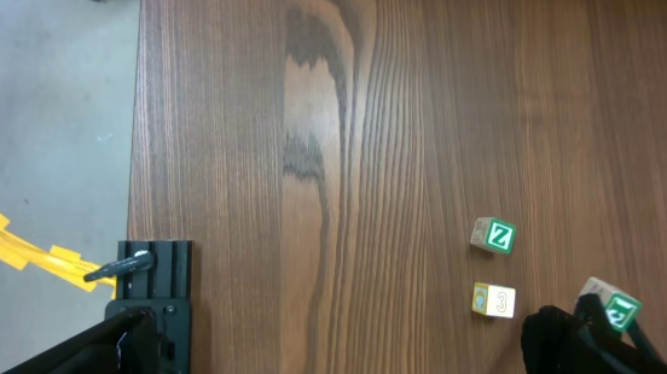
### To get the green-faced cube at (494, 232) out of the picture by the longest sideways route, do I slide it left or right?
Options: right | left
left

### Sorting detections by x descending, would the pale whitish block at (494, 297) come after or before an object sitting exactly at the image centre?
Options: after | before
before

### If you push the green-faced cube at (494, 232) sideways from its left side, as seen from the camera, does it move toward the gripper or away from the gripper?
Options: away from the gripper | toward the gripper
away from the gripper

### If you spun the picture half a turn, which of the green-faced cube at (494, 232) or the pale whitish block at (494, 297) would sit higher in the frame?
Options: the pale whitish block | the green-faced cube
the pale whitish block

